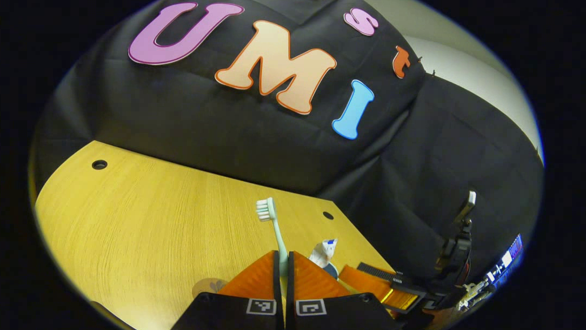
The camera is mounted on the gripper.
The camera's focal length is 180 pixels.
<question>Could you check which is nearer to the camera, the point at (167, 186) or the point at (419, 102)?
Options: the point at (419, 102) | the point at (167, 186)</question>
<answer>the point at (167, 186)</answer>
<question>The point at (278, 51) is how far from the point at (194, 176)?
Options: 52 centimeters | 27 centimeters</question>
<answer>52 centimeters</answer>
<question>Depth of the point at (415, 107) minus depth of the point at (153, 193)?
Options: 22 centimeters | 46 centimeters</question>
<answer>46 centimeters</answer>
<question>Check: the point at (194, 176) nearer than 88 centimeters to camera?
Options: No | Yes</question>
<answer>Yes</answer>
<question>What's the depth to the point at (278, 51)?
Options: 21 centimeters | 42 centimeters</question>
<answer>42 centimeters</answer>
<question>From where this photo was taken, how far away is the point at (217, 232)?
Options: 19 centimeters | 33 centimeters | 55 centimeters</question>
<answer>33 centimeters</answer>
